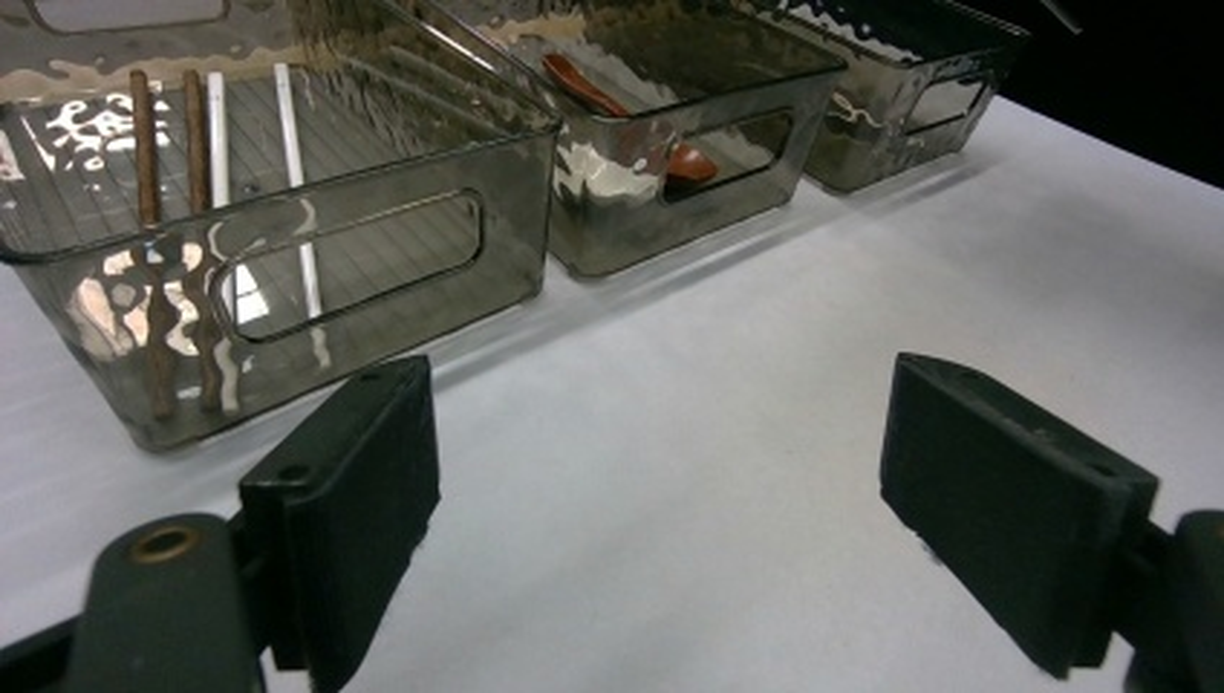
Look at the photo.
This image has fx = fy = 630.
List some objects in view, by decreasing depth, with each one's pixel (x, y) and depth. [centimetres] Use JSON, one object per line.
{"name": "transparent gray plastic bin", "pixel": [717, 76], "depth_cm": 36.6}
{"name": "white stick", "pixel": [284, 82], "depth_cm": 36.1}
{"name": "white stick", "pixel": [217, 114], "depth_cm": 32.8}
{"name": "transparent gray plastic bin", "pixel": [919, 79], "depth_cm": 32.5}
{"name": "brown wooden spoon", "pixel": [685, 166], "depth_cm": 30.6}
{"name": "transparent gray plastic bin", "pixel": [388, 183], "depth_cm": 18.0}
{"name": "brown wooden chopstick", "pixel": [206, 333], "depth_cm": 17.2}
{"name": "brown wooden chopstick", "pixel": [163, 316], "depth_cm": 16.1}

